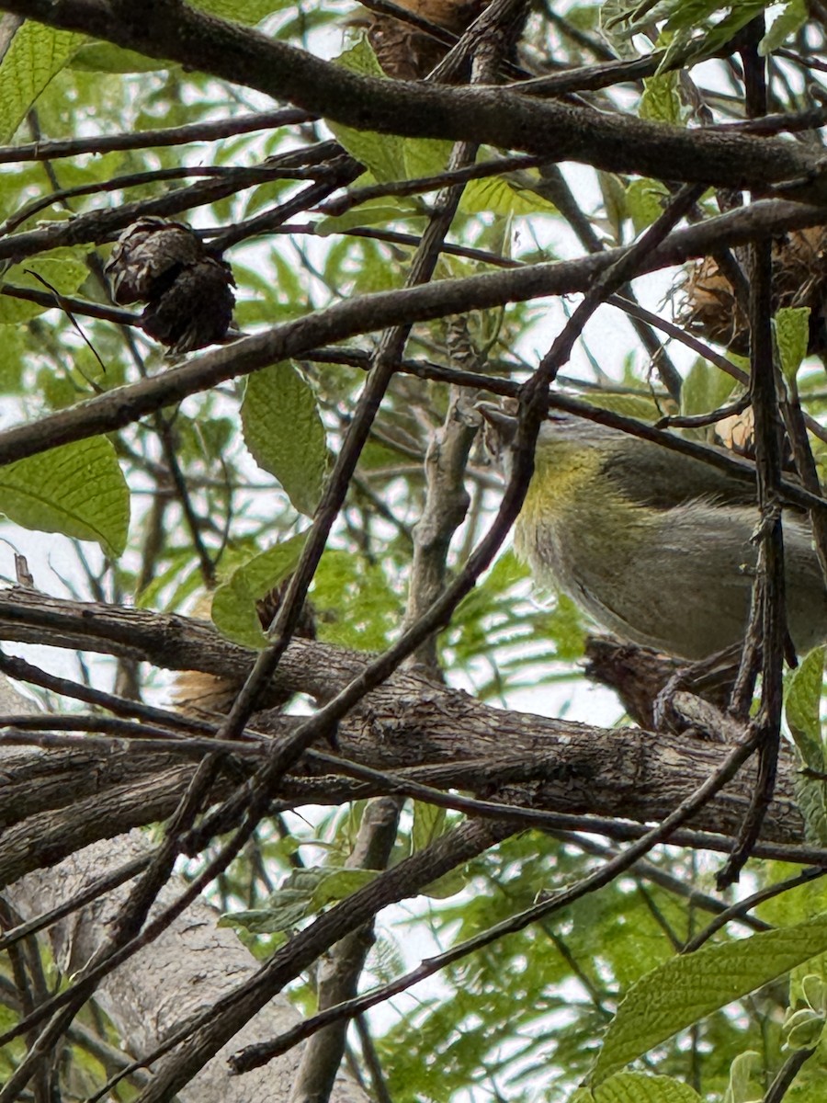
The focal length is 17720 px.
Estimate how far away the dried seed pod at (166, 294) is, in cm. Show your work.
Opposite edges: (122, 232), (225, 338)
True size ≈ 2.8 cm
Size in the image = √((225 - 122)² + (338 - 232)²) = 148 px
Distance = focal length × true size / size in the image = 17720 × 2.8 / 148 = 335.2 cm
